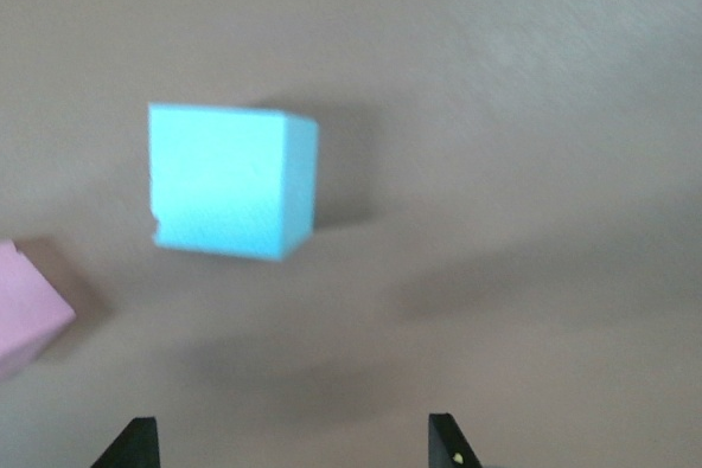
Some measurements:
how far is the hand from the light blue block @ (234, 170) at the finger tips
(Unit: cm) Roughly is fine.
9 cm
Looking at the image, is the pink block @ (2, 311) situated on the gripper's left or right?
left
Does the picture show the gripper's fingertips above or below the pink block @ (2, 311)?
below
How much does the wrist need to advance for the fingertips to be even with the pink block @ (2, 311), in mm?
91 mm
